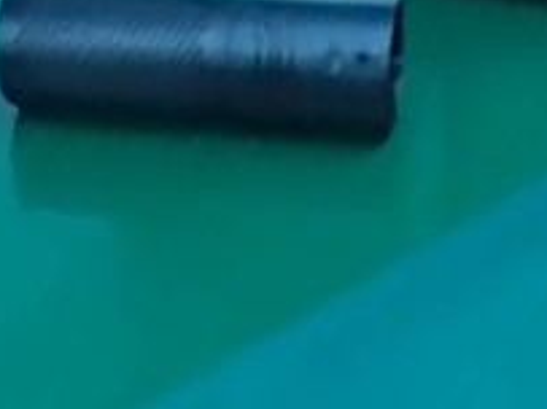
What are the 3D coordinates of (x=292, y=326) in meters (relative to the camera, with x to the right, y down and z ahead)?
(0.011, 0.072, 0.962)

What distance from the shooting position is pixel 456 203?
858mm

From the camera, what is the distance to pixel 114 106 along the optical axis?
2.224 ft

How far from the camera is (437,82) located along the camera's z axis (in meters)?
0.802

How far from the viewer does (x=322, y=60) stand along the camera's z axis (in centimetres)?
64.9

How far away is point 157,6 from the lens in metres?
0.673

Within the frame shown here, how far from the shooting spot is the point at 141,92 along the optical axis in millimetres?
669

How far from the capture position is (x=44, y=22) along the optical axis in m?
0.671

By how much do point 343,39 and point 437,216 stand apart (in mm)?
231

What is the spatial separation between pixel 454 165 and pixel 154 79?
227 mm

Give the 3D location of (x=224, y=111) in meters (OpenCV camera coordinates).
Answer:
(-0.020, -0.038, 0.668)

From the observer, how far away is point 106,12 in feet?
2.207

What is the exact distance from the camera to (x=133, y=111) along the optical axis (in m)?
0.679

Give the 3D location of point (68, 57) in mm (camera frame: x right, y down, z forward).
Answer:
(-83, -60, 667)
